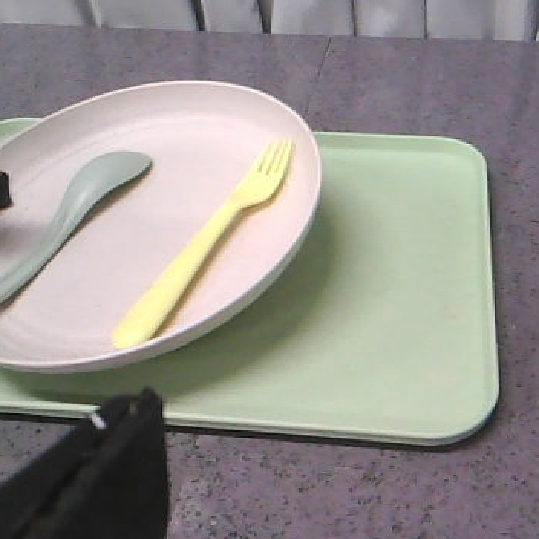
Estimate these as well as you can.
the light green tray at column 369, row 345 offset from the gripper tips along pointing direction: 25.6 centimetres.
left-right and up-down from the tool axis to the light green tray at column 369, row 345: 0.4 centimetres right, 12.3 centimetres down.
